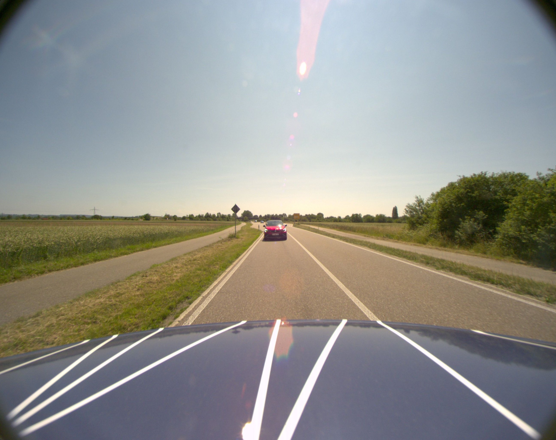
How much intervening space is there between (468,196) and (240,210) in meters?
16.9

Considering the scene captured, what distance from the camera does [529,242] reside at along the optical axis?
8358mm

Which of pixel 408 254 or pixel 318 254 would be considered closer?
pixel 318 254

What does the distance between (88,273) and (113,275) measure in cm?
124

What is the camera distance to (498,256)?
10121mm

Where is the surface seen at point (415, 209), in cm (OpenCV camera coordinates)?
(1664, -151, 2389)

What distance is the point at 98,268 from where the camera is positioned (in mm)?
7589

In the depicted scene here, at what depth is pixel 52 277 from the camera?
21.0ft

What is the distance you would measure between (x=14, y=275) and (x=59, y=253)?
234 centimetres

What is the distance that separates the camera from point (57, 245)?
882cm

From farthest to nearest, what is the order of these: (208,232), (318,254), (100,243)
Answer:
(208,232) > (100,243) > (318,254)

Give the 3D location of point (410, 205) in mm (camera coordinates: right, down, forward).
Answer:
(16458, -2044, 24505)

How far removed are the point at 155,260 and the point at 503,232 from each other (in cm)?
1748

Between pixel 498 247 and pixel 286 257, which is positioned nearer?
pixel 286 257

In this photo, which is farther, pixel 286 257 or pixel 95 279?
pixel 286 257

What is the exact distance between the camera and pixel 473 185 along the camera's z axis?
1396 centimetres

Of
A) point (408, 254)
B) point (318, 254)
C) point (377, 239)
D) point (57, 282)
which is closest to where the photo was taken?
point (57, 282)

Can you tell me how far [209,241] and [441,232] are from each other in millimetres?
19087

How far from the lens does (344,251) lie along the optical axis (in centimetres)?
976

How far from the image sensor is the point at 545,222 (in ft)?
30.0

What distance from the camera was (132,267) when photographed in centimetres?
774

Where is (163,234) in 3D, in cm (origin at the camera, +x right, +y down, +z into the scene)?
(-945, 100, 1591)

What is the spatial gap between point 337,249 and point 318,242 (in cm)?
335
